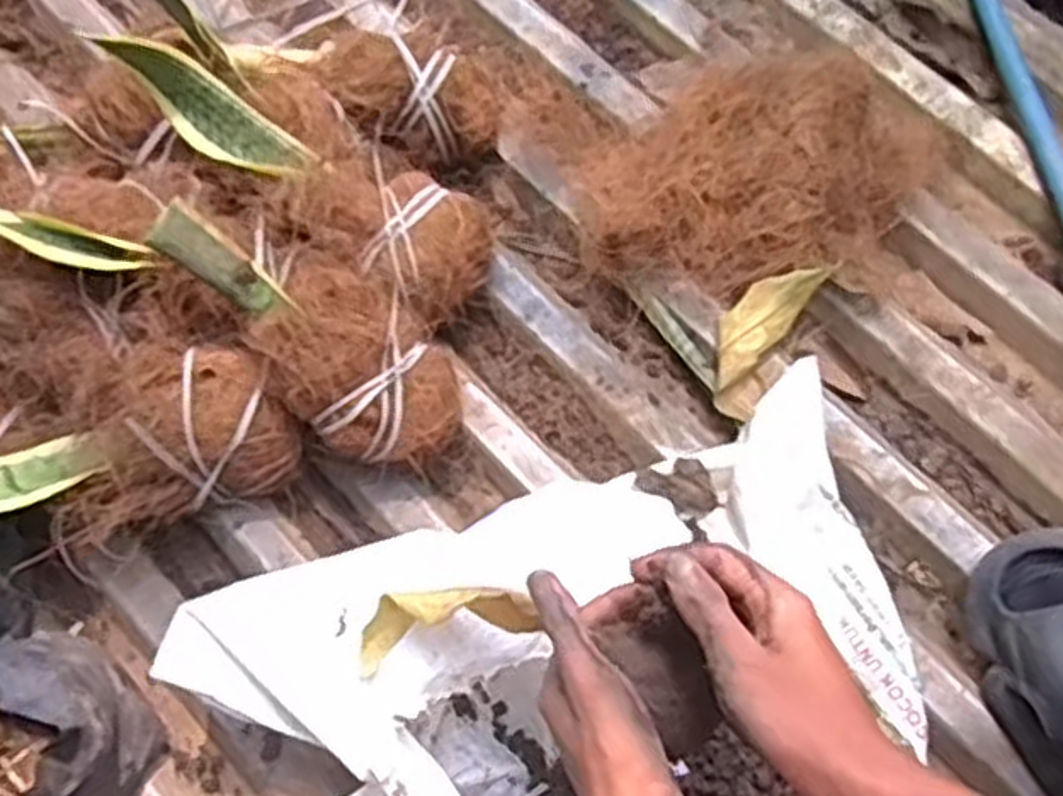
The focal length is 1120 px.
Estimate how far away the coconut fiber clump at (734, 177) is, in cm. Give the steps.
Edges: (579, 236), (928, 122)
Real size ≈ 26.7 cm
Size in the image = sqrt((928 - 579)^2 + (236 - 122)^2) = 367 px
Depth = focal length * real size / size in the image = 1120 * 26.7 / 367 = 81.5 cm
